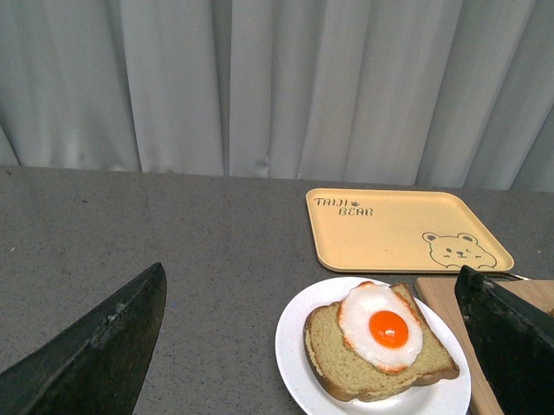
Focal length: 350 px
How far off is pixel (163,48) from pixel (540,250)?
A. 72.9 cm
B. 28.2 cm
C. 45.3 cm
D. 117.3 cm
A

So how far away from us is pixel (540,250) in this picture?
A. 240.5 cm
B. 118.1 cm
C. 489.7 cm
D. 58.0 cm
D

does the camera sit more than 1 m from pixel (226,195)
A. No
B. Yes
A

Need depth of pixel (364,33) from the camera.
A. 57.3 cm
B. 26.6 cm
A

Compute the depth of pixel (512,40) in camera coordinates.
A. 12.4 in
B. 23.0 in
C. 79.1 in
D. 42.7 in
B

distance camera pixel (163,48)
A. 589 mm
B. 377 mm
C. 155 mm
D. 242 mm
A

